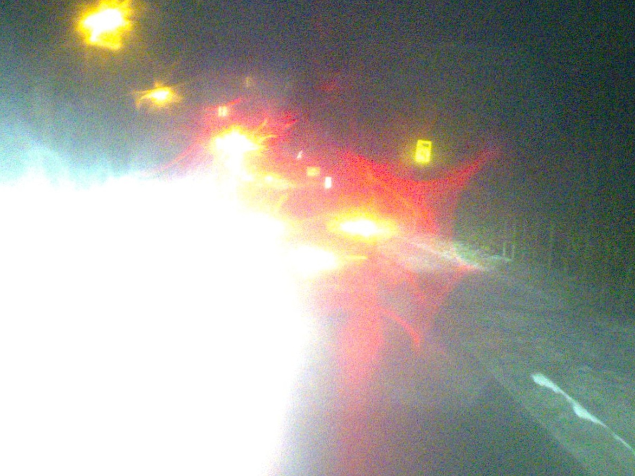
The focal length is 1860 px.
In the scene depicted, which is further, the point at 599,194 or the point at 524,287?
the point at 599,194

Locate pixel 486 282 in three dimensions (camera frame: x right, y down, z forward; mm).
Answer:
(2732, 716, 29871)

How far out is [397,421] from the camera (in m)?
12.5

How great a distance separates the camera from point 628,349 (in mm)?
17741

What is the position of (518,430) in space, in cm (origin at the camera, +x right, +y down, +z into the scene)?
(133, 127, 1224)

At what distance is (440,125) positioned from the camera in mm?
55338

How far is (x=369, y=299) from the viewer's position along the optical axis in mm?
24332

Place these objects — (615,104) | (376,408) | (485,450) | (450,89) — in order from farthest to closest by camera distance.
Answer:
(450,89) → (615,104) → (376,408) → (485,450)

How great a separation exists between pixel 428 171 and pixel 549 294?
28017 millimetres

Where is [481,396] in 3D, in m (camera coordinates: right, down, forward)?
(1.22, 1.18, 13.84)

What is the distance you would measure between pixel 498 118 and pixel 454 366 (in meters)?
39.2

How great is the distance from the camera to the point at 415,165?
5539cm

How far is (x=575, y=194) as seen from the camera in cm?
4146

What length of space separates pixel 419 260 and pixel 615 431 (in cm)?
1288

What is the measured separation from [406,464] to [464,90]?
45.1 m

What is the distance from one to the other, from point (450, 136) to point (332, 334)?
31.5 meters

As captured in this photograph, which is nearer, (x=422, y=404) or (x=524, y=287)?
(x=422, y=404)

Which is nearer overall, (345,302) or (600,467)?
(600,467)

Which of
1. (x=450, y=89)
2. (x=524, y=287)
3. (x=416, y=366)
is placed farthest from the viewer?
(x=450, y=89)

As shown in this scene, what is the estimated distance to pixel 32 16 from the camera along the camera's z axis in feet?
156

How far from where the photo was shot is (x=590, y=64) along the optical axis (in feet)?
151

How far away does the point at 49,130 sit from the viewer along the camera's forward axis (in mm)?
51113

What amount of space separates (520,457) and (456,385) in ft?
14.5
